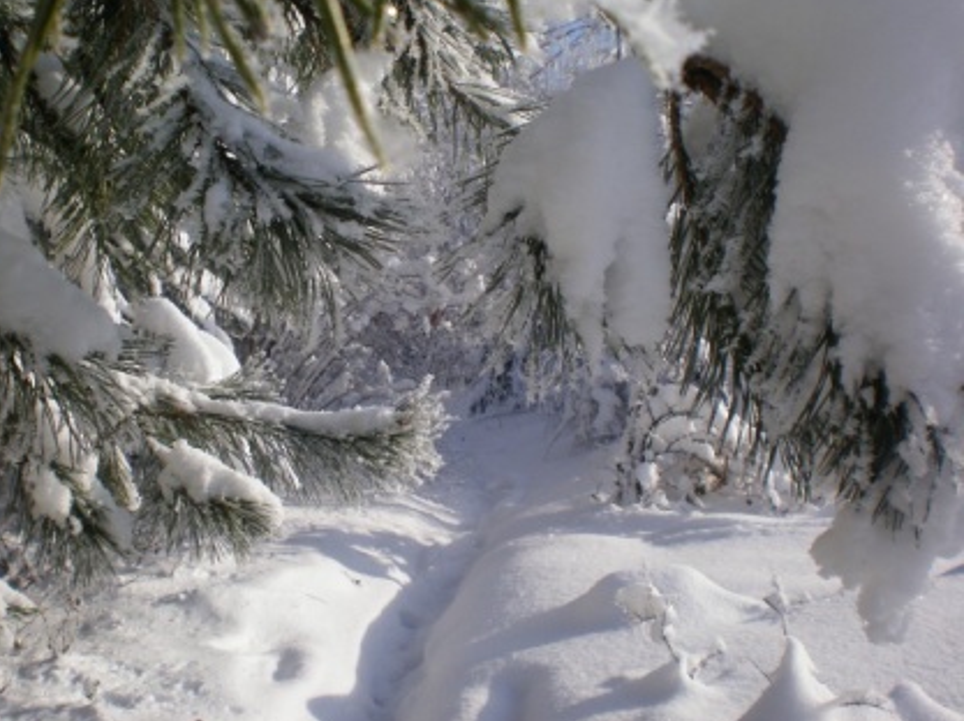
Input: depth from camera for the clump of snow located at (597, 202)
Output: approx. 100.3 centimetres
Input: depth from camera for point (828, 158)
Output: approx. 87.6 centimetres
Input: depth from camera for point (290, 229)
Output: approx. 137.6 centimetres
